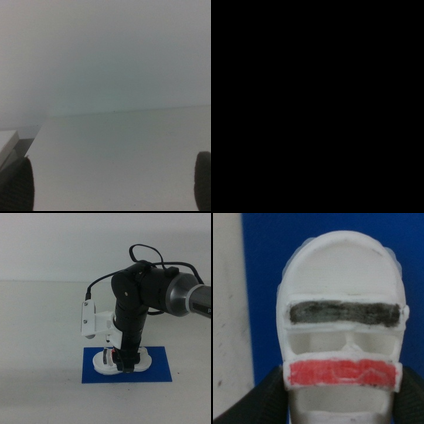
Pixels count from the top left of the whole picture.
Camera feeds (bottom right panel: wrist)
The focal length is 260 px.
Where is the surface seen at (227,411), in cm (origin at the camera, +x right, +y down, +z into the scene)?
(-2.7, 2.8, 8.0)

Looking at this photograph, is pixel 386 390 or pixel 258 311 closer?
pixel 386 390

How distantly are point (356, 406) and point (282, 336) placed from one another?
0.127ft

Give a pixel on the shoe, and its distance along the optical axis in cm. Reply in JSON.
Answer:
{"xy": [340, 271], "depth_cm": 10.0}

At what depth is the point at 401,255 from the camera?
0.126 m

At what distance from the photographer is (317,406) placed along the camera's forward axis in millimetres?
97

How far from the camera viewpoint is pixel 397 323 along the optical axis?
0.328ft

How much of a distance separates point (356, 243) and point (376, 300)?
23 mm

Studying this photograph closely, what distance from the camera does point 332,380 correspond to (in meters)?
0.094

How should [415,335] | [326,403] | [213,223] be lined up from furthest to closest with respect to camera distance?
[415,335] → [213,223] → [326,403]

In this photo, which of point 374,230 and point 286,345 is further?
point 374,230

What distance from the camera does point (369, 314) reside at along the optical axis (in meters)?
0.098

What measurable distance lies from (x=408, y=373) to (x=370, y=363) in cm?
2.4

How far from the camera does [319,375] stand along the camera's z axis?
0.311 ft

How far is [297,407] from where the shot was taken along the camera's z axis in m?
0.099

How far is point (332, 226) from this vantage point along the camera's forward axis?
12.1cm

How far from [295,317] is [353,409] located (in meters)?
0.040

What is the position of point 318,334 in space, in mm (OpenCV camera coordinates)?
(0, 6, 100)
